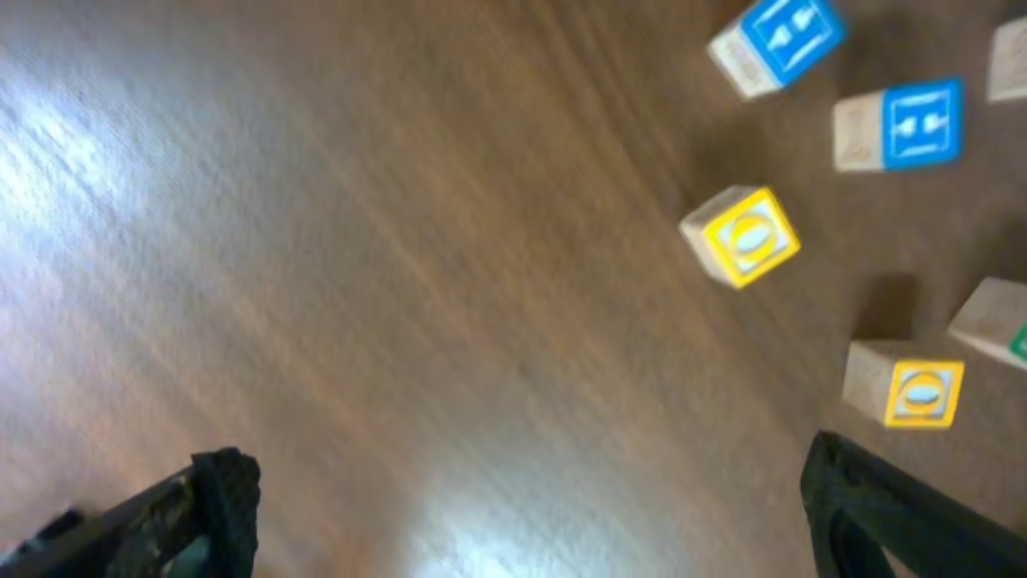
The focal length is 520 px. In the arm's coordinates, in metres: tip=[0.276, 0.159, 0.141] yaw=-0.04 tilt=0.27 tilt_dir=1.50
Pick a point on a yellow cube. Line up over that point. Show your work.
Yellow cube: at (742, 235)
Going straight down, the gripper lands at: (510, 299)
Gap right in the image ≈ 0.093 m
Gap up in the image ≈ 0.034 m
Image right, in the arm's axes = (cos(yaw), sin(yaw)) = (cos(-0.04), sin(-0.04)) = (0.999, -0.040)
Image up, in the arm's axes = (-sin(yaw), cos(yaw)) = (0.040, 0.999)
Move = gap right × image right + gap up × image up = 0.093 × (0.999, -0.040) + 0.034 × (0.040, 0.999) = (0.094, 0.030) m
Goal = tip + move = (0.276, 0.159) + (0.094, 0.030) = (0.370, 0.189) m
Length of the move = √(0.094² + 0.030²) = 0.099 m
Lined up before moving (within 0.02 m)? 0.099 ≥ 0.02, so no
